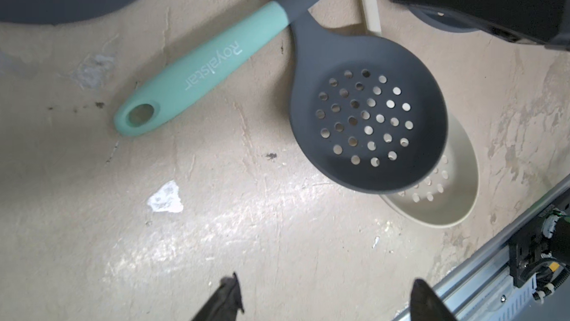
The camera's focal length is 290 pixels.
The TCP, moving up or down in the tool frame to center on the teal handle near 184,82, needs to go 4.3 cm up.
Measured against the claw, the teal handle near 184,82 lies left.
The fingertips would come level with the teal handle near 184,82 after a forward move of 7.5 cm.
